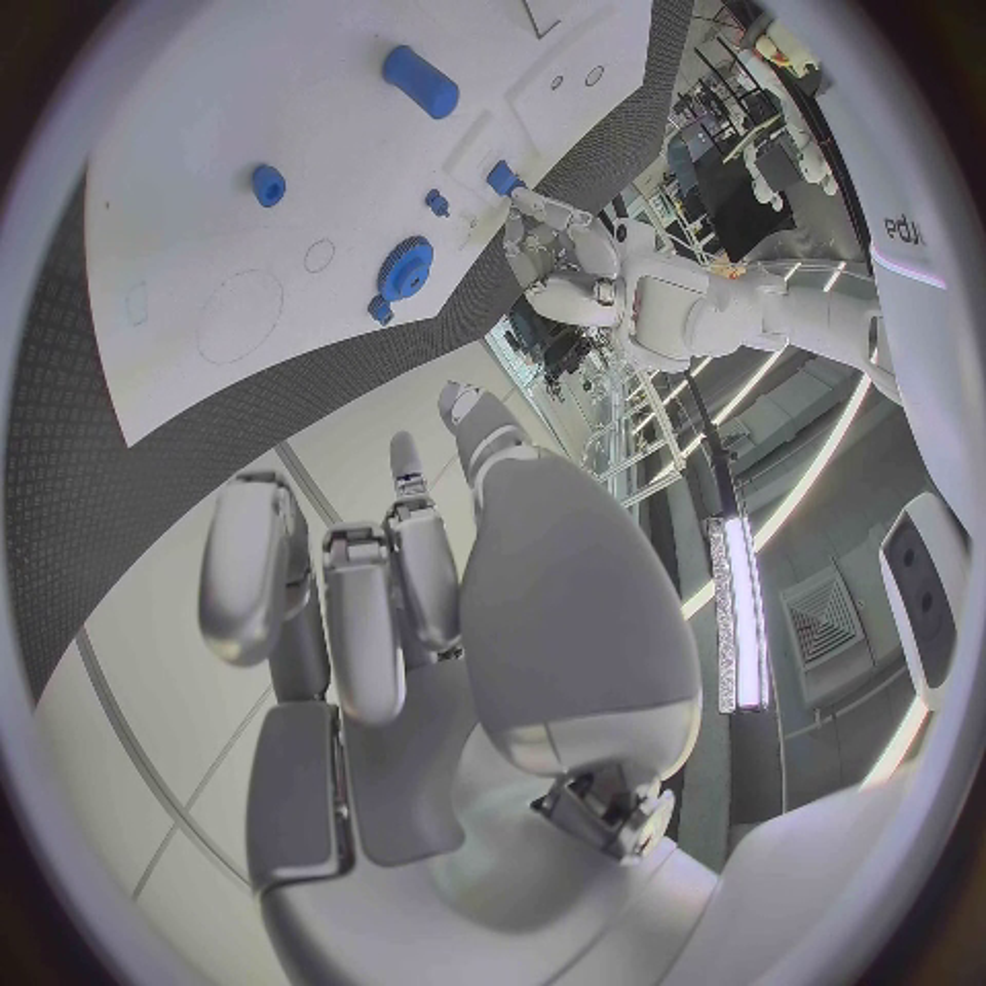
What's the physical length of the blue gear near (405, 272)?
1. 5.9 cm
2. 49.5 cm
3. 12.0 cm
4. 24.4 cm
1. 5.9 cm
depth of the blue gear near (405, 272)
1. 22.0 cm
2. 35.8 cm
1. 22.0 cm
